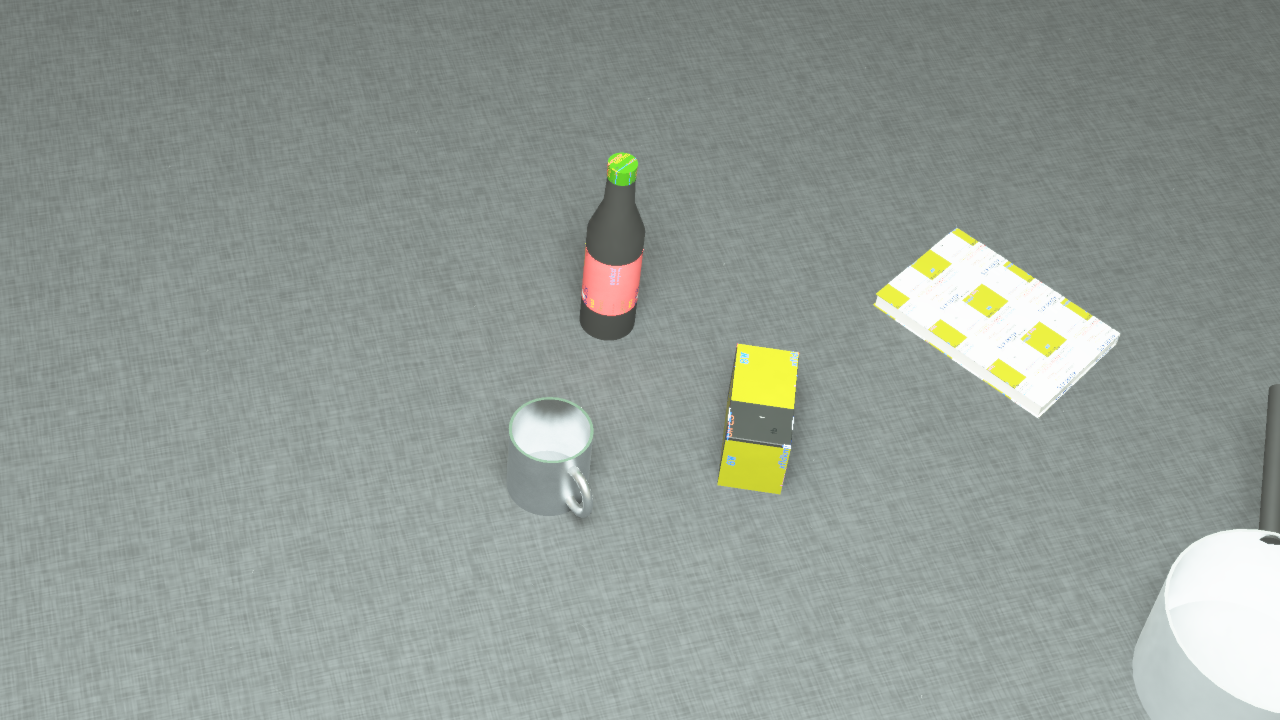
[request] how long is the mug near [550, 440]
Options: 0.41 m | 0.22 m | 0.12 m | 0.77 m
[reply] 0.12 m
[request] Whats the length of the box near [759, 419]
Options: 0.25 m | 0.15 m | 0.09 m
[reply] 0.15 m
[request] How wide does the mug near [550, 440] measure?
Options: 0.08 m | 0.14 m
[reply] 0.08 m
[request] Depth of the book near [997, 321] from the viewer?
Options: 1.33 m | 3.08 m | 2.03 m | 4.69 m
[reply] 2.03 m
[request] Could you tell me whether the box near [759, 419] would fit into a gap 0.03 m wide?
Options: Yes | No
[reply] No
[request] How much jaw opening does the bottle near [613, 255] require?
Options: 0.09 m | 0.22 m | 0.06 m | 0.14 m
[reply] 0.06 m
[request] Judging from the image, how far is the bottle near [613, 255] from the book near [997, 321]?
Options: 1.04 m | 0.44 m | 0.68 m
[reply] 0.44 m
